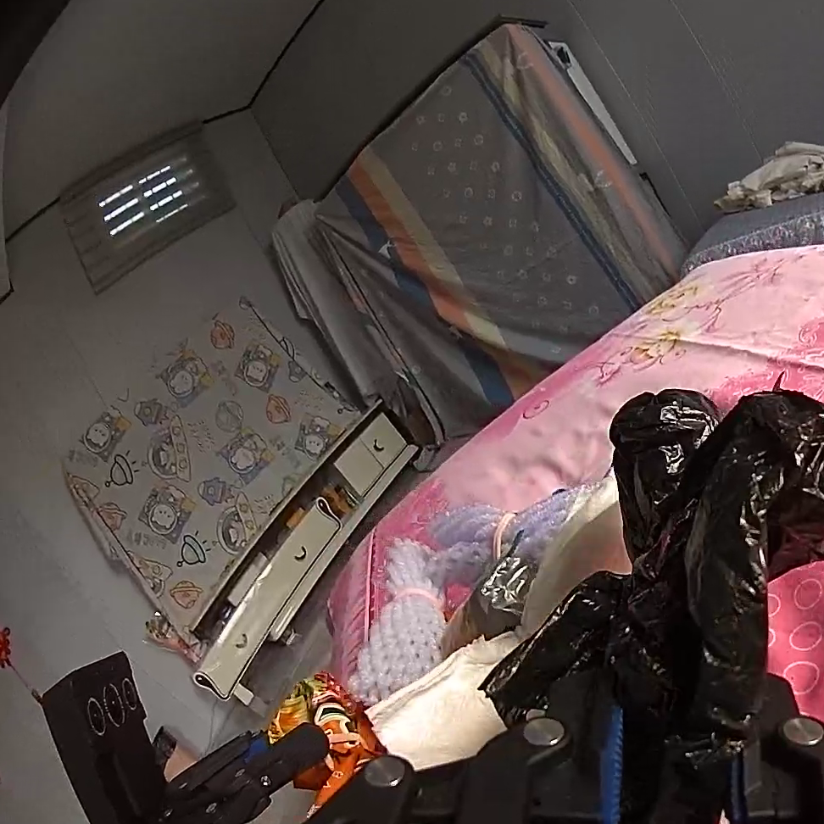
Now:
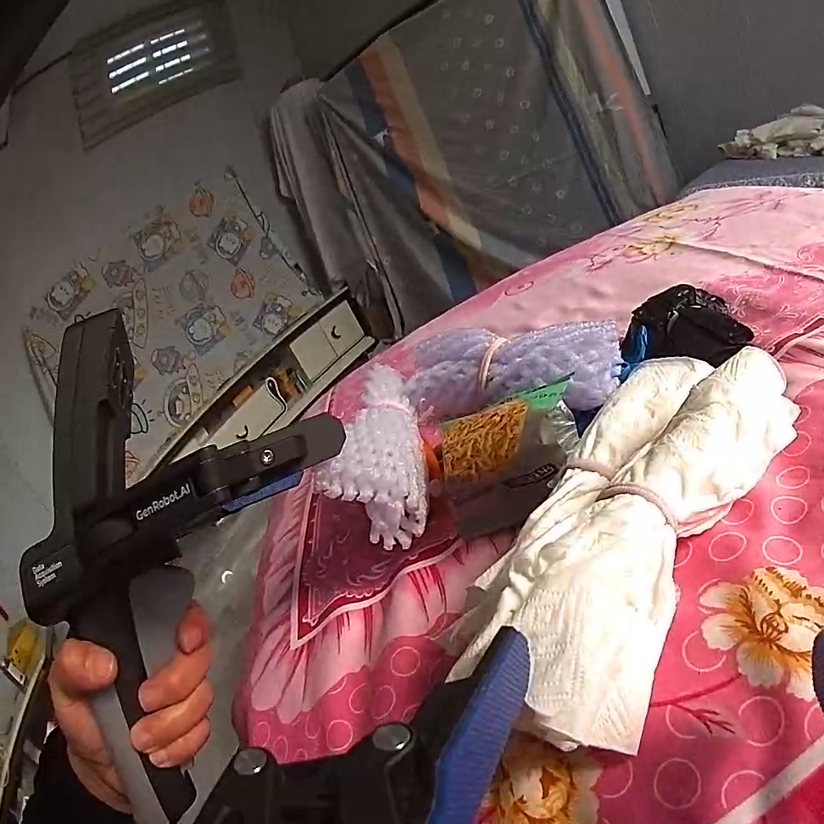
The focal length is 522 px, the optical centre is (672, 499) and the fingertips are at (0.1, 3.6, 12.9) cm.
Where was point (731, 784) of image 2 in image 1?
out of view
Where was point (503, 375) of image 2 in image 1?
[515, 554]
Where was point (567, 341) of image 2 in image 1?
[569, 516]
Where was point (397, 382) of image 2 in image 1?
[418, 564]
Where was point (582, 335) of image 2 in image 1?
[583, 506]
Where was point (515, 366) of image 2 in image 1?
[525, 546]
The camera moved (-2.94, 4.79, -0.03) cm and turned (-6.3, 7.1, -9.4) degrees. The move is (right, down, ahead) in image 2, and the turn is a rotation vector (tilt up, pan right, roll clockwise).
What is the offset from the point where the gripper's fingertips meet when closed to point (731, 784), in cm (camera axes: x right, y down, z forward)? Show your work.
Same point in image 1: out of view, so can't triangulate
Estimated depth ≈ 12.6 cm
Right of the camera ≈ 1.6 cm
Down from the camera ≈ 7.8 cm
From the fingertips = (right, down, depth) - fingertips = (1.6, 7.8, 12.6) - (0.1, 3.6, 12.9) = (1.5, 4.2, -0.3) cm
Is that point where the fingertips would close? no
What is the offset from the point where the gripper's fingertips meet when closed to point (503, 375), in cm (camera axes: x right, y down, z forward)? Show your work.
Same point in image 1: (515, 554)
Lens distortion: too large to triangulate
Estimated depth ≈ 25.4 cm
Right of the camera ≈ -8.7 cm
Down from the camera ≈ -6.4 cm
From the fingertips = (right, down, depth) - fingertips = (-8.7, -6.4, 25.4) - (0.1, 3.6, 12.9) = (-8.8, -10.0, 12.5) cm
Is that point where the fingertips would close? no
